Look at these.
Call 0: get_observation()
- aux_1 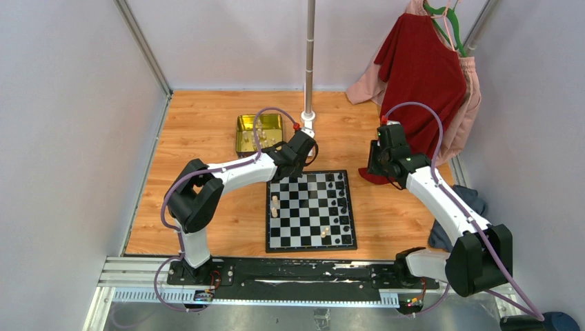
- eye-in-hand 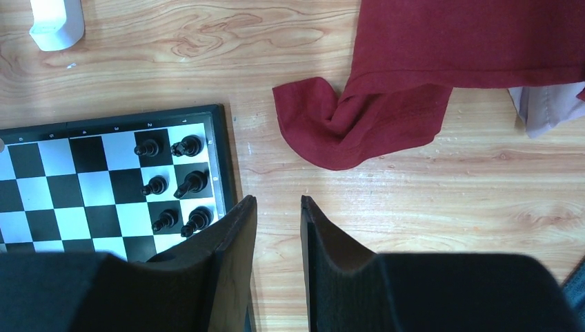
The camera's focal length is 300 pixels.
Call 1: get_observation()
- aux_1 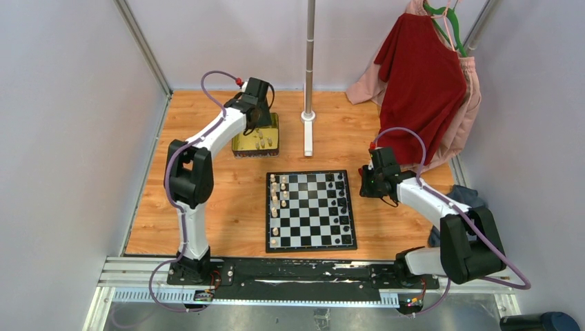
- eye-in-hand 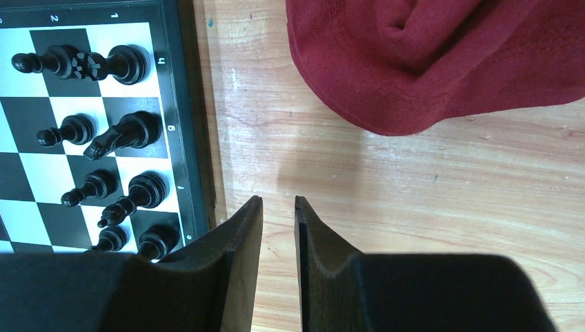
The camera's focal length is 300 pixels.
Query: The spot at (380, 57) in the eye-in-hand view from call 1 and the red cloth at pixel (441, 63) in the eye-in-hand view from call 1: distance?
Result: Measured in 3D, the distance from the spot at (380, 57) in the eye-in-hand view from call 1 to the red cloth at pixel (441, 63) in the eye-in-hand view from call 1 is 2.9 centimetres.
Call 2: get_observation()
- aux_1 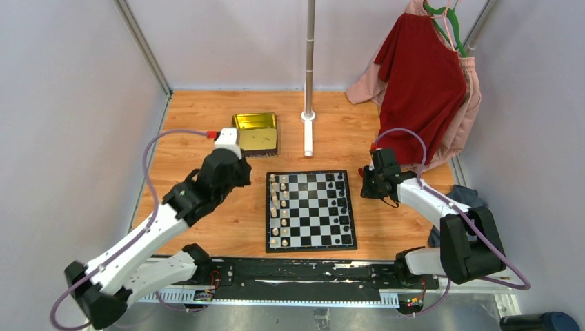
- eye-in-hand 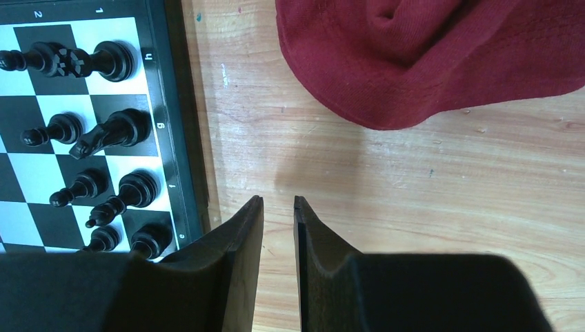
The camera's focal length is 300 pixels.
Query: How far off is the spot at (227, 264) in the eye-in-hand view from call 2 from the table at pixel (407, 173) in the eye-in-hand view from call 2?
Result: Taking depth into account, the table at pixel (407, 173) in the eye-in-hand view from call 2 and the spot at (227, 264) in the eye-in-hand view from call 2 are 11.0 centimetres apart.
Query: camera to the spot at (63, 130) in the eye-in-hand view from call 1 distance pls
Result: The spot at (63, 130) in the eye-in-hand view from call 1 sits 14.4 centimetres from the camera.
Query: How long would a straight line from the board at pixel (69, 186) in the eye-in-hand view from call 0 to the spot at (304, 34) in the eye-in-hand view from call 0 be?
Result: The segment joining the board at pixel (69, 186) in the eye-in-hand view from call 0 and the spot at (304, 34) in the eye-in-hand view from call 0 has a length of 25.3 centimetres.
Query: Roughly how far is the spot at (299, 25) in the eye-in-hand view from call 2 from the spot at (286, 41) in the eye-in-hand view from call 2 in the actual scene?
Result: distance from the spot at (299, 25) in the eye-in-hand view from call 2 to the spot at (286, 41) in the eye-in-hand view from call 2 is roughly 0.8 centimetres
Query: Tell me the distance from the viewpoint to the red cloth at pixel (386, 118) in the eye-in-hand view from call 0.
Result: Seen from the camera, the red cloth at pixel (386, 118) in the eye-in-hand view from call 0 lies at a depth of 23.6 centimetres.
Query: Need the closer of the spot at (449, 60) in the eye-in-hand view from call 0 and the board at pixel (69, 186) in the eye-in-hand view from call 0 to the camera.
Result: Looking at the spot at (449, 60) in the eye-in-hand view from call 0 and the board at pixel (69, 186) in the eye-in-hand view from call 0, the camera sits closer to the spot at (449, 60) in the eye-in-hand view from call 0.
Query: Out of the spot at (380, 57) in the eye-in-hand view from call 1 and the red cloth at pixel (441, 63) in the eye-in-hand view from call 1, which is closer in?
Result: Between the spot at (380, 57) in the eye-in-hand view from call 1 and the red cloth at pixel (441, 63) in the eye-in-hand view from call 1, the one that comes first in depth is the red cloth at pixel (441, 63) in the eye-in-hand view from call 1.
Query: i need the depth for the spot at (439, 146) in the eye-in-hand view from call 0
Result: The spot at (439, 146) in the eye-in-hand view from call 0 is at a depth of 24.6 centimetres.
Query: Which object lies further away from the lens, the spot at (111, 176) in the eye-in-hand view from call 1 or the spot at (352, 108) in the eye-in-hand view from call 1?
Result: Of the spot at (111, 176) in the eye-in-hand view from call 1 and the spot at (352, 108) in the eye-in-hand view from call 1, the more remote from the camera is the spot at (111, 176) in the eye-in-hand view from call 1.
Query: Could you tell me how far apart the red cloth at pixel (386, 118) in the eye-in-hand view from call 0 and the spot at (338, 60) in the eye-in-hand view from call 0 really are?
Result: The red cloth at pixel (386, 118) in the eye-in-hand view from call 0 and the spot at (338, 60) in the eye-in-hand view from call 0 are 6.1 centimetres apart.
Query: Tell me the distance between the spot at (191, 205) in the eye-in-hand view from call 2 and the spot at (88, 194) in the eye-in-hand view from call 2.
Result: In the real scene, the spot at (191, 205) in the eye-in-hand view from call 2 and the spot at (88, 194) in the eye-in-hand view from call 2 are separated by 5.5 centimetres, point to point.
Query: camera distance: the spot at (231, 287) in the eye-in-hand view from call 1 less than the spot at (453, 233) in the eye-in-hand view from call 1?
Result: yes
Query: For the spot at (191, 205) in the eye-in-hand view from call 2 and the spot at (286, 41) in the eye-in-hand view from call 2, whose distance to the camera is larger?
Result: Of the spot at (191, 205) in the eye-in-hand view from call 2 and the spot at (286, 41) in the eye-in-hand view from call 2, the camera is farther from the spot at (191, 205) in the eye-in-hand view from call 2.
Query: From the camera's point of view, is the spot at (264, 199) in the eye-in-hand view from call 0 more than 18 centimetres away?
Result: yes
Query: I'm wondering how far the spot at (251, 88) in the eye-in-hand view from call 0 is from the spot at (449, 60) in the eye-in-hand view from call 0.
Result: distance from the spot at (449, 60) in the eye-in-hand view from call 0 to the spot at (251, 88) in the eye-in-hand view from call 0 is roughly 15.0 centimetres
